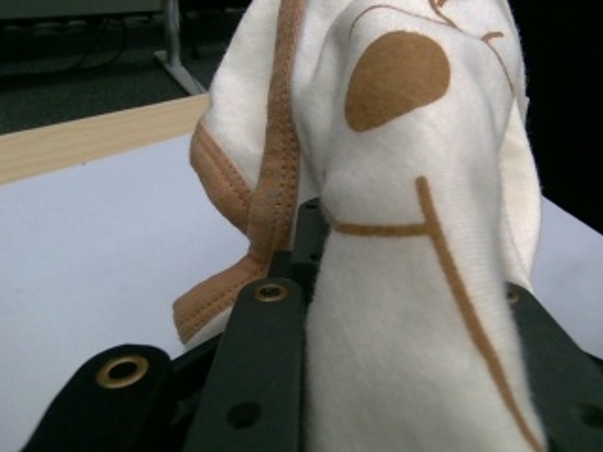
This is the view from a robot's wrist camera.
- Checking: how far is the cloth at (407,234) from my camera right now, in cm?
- 6.4 cm
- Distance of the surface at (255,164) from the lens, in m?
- 0.144 m
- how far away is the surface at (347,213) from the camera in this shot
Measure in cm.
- 7.4 cm
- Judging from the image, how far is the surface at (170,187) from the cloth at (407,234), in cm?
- 33.8 cm
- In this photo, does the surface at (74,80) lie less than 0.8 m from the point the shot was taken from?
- no
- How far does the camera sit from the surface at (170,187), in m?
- 0.373 m
